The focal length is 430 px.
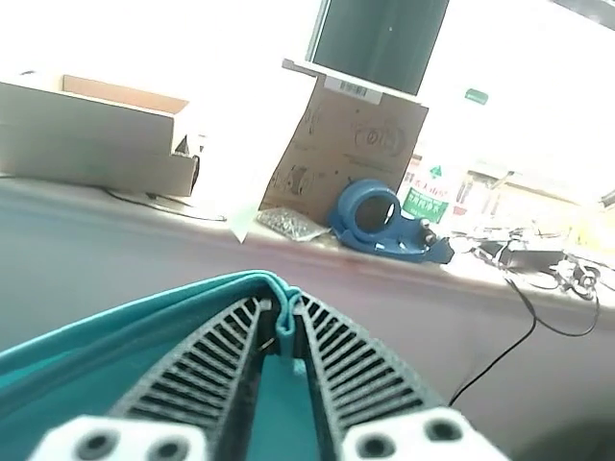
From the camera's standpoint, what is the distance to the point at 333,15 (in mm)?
643

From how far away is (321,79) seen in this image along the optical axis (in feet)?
1.72

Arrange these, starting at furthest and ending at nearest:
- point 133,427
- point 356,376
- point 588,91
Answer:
point 588,91 > point 356,376 > point 133,427

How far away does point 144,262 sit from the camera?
1.524 ft

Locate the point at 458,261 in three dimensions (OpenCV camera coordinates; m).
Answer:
(0.201, 0.044, 0.624)

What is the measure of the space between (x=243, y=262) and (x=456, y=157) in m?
0.34

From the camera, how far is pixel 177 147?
0.50 m

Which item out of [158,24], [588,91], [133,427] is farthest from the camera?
[588,91]

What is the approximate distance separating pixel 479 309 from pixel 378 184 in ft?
0.74

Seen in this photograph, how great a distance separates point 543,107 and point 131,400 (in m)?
1.02

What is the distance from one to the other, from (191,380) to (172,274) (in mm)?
408

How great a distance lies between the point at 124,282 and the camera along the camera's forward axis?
1.545 ft

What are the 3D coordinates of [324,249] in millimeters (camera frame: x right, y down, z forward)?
(6, 21, 507)

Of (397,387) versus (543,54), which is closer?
(397,387)

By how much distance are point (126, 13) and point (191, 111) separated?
27.2 centimetres

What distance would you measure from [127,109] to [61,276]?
18.7 centimetres

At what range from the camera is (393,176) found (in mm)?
589

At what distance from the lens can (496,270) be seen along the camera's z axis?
0.64 m

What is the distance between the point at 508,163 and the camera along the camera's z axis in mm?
959

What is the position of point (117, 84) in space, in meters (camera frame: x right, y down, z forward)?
(-0.280, -0.203, 0.605)

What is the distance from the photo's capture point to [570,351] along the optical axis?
25.92 inches

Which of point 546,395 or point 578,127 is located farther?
point 578,127
